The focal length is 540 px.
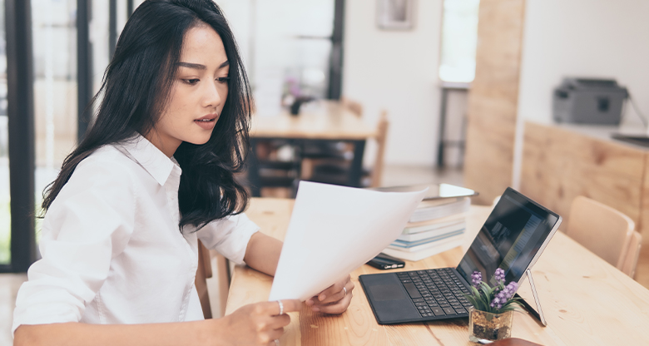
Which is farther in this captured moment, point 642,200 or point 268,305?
point 642,200

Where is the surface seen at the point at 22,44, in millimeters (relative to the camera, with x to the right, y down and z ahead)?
(-1305, -555, 2332)

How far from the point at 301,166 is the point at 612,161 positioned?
1.95 metres

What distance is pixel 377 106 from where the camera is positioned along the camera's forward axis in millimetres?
6359

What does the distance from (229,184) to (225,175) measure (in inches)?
0.8

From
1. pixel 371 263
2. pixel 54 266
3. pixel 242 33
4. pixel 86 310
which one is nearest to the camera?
pixel 54 266

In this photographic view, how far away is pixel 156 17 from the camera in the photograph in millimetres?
888

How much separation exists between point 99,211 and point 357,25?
5.77m

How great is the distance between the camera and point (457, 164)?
636 cm

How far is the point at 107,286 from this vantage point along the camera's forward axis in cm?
85

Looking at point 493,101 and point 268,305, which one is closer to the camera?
point 268,305

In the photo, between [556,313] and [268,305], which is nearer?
[268,305]

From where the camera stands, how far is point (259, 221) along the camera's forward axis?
153cm

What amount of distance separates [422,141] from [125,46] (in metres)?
5.69

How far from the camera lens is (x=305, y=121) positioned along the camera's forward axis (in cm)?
360

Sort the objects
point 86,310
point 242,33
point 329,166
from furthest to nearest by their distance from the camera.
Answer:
point 242,33 > point 329,166 > point 86,310

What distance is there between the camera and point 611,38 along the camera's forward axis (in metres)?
3.07

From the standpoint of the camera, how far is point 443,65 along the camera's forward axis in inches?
247

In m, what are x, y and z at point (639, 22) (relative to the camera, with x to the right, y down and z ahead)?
(1.77, -0.85, 3.04)

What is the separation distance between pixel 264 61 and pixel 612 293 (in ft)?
18.5

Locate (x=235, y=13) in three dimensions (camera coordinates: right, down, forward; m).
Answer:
(-1.02, -1.82, 6.19)

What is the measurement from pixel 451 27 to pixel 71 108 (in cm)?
449

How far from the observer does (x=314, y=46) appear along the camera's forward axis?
639 cm
